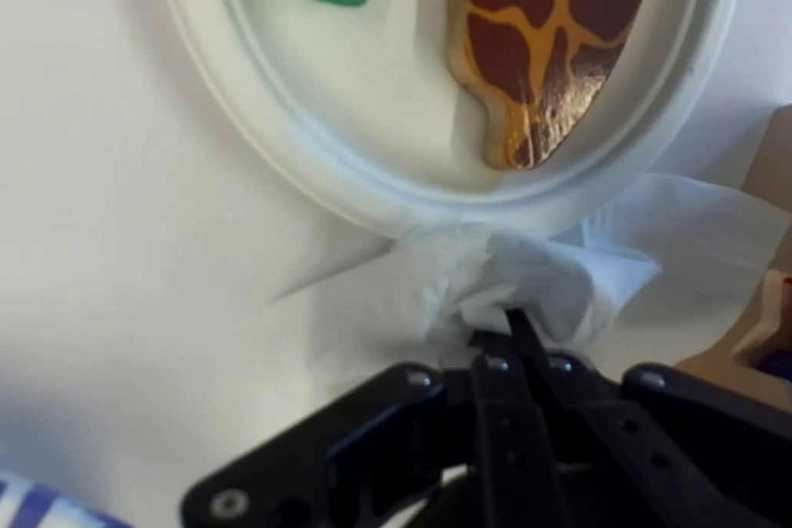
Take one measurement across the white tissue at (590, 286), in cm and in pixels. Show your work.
Actual span ~ 15.5 cm
Endpoints: (276, 370), (782, 236)
Span in the image = sqrt((782 - 276)**2 + (370 - 236)**2) = 523 px
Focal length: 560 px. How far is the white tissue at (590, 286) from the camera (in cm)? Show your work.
Depth = focal length * actual span / span in the image = 560 * 15.5 / 523 = 16.6 cm
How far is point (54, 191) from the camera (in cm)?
12.8
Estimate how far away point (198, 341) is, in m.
0.148
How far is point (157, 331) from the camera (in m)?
0.144
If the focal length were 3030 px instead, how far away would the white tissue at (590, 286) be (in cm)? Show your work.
Depth = focal length * actual span / span in the image = 3030 * 15.5 / 523 = 89.8 cm
